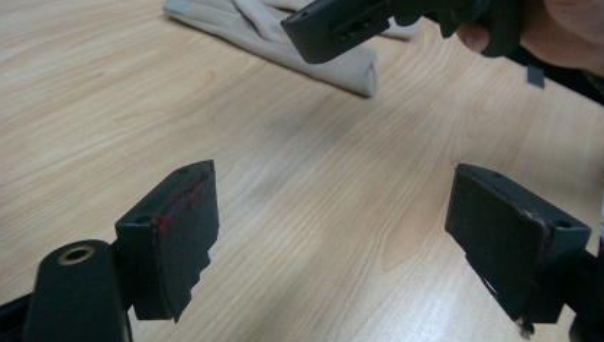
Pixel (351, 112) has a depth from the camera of 29.6 centimeters.
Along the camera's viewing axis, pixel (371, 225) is 22.5 centimeters out.
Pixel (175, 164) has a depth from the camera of 23.0 centimeters.
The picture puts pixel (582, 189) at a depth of 28.2 centimeters.
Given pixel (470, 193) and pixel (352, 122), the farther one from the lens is pixel (352, 122).
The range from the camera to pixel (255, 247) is 20.2 centimeters.
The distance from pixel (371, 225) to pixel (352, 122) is 10.5 centimeters.
